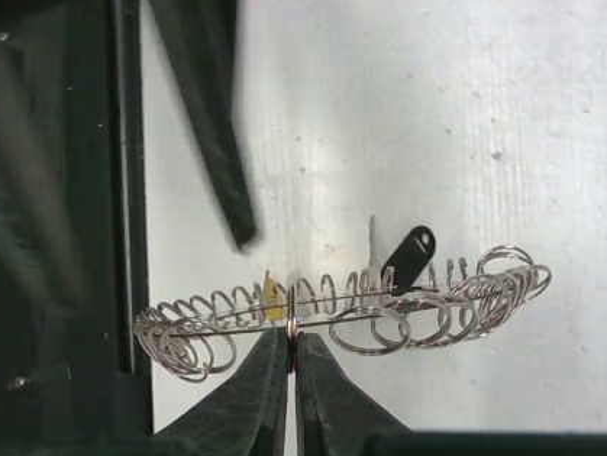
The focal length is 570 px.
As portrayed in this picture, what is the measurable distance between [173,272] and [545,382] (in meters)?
0.238

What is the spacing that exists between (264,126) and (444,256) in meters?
0.136

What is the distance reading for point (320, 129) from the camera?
0.354 m

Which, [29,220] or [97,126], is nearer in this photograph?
[29,220]

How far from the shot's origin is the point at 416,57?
342 mm

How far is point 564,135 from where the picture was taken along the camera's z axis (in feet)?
1.057

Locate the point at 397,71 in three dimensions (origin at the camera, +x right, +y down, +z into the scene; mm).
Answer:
(56, -92, 345)

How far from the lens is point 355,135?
1.145ft

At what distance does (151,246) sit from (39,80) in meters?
0.141

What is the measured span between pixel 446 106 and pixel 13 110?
26.7 centimetres

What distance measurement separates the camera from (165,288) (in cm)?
37.5

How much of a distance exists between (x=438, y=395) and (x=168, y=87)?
258mm

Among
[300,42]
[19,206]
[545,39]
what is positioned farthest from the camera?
[300,42]

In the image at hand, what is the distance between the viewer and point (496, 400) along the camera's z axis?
32.5cm

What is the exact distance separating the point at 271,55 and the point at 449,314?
0.192m

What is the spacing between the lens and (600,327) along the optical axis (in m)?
0.314

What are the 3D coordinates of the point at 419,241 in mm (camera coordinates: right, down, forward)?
(68, 8, 338)

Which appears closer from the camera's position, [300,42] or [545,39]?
[545,39]

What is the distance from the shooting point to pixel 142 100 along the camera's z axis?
383mm

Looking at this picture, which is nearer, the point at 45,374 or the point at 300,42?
the point at 300,42

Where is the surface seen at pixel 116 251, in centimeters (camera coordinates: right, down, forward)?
(-12.6, 1.6, 38.5)

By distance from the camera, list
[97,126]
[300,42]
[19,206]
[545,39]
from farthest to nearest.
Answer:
[97,126] > [300,42] > [545,39] > [19,206]

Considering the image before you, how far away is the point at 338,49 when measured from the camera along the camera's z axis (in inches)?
13.90
